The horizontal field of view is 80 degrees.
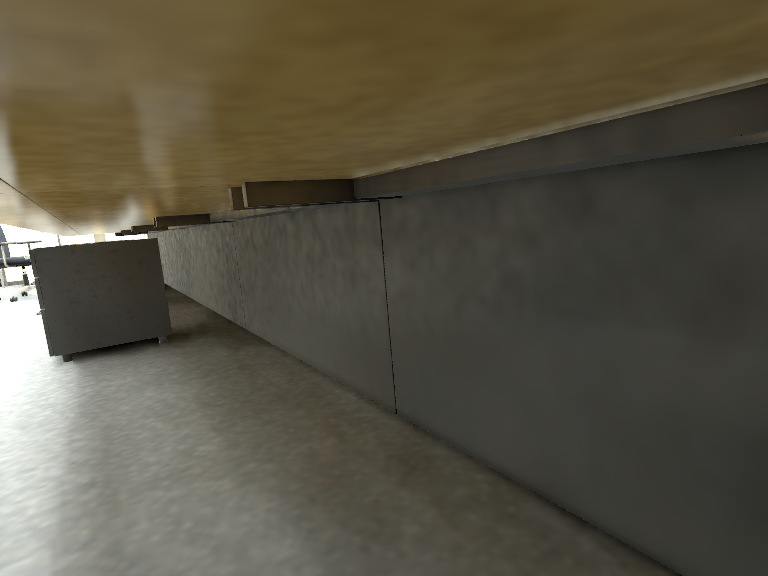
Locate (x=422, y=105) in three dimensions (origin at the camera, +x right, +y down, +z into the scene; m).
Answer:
(0.037, -0.174, 0.438)

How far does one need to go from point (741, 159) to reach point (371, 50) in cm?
55.9

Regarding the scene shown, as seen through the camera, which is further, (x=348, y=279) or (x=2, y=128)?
(x=348, y=279)

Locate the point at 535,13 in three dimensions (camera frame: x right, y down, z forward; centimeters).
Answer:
(8.2, -14.9, 24.9)

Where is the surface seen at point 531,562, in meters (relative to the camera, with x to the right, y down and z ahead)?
(0.255, 0.474, 0.793)

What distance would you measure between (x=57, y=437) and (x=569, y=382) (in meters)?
1.551

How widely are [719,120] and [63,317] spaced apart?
2761mm

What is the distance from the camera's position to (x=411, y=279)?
125.2cm

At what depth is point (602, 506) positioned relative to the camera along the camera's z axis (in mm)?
846

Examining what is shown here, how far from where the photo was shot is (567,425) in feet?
2.904

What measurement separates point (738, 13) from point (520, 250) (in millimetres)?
653

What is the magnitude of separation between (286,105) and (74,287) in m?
2.496

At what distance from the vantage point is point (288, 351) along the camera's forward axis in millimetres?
2211

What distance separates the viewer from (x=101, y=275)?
2.433 m

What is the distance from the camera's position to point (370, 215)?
4.534 ft

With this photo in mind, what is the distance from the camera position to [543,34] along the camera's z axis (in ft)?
0.921

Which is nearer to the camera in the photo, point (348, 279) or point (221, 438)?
point (221, 438)

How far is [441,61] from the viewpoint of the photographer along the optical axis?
0.315m

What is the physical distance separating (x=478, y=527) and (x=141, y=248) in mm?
2328

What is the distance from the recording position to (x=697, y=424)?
684mm

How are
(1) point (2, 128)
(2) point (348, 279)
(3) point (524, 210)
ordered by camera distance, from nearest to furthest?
(1) point (2, 128) < (3) point (524, 210) < (2) point (348, 279)

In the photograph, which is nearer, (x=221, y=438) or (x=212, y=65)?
(x=212, y=65)

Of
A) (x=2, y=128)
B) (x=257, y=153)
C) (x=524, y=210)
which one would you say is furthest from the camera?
(x=524, y=210)
